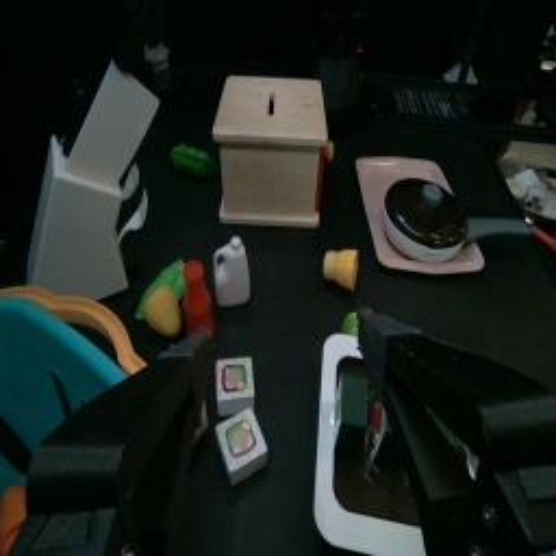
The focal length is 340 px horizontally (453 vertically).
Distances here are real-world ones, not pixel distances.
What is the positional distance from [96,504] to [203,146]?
1.946ft

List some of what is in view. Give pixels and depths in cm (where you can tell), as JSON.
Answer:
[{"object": "small white bottle", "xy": [229, 272], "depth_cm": 37.8}, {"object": "wooden box", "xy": [272, 150], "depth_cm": 43.6}, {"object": "pink plate", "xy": [374, 190], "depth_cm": 55.2}, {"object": "white scale", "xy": [359, 446], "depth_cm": 26.9}, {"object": "white knife block", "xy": [92, 185]}]

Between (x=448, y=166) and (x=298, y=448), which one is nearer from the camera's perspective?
(x=298, y=448)

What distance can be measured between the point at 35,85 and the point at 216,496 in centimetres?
49.6

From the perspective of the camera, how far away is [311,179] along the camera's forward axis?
0.458 metres

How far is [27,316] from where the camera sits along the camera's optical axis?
0.235 metres

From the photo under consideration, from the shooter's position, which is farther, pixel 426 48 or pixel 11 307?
pixel 426 48

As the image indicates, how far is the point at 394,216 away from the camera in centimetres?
45.3

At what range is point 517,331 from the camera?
0.400 meters

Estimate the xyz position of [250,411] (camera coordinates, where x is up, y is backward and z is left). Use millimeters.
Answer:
(-88, -309, 25)

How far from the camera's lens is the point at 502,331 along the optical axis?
0.399 m

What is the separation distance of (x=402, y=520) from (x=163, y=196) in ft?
1.471

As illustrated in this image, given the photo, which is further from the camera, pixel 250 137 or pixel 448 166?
pixel 448 166

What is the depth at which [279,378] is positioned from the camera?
1.160ft

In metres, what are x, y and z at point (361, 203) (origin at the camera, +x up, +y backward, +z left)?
(0.093, -0.534, -0.130)

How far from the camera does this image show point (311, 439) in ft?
1.046

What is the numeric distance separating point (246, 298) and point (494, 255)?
0.352 m

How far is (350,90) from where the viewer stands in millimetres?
651
